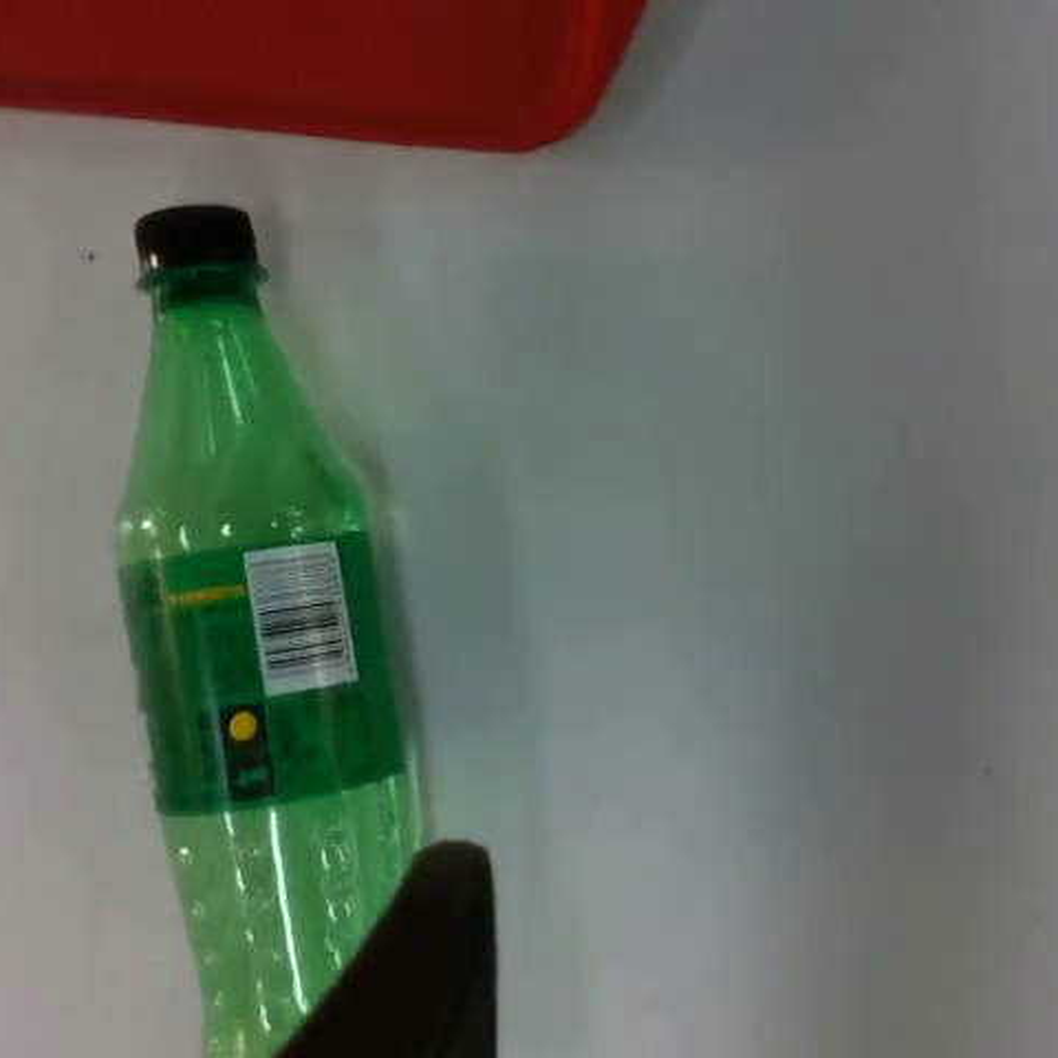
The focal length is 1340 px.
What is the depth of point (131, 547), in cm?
32.3
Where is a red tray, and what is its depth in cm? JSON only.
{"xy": [488, 76], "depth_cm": 36.2}
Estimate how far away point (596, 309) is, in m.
0.363
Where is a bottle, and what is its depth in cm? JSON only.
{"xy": [285, 803], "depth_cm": 31.1}
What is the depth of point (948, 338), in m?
0.352
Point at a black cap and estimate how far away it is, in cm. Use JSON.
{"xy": [184, 236], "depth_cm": 33.4}
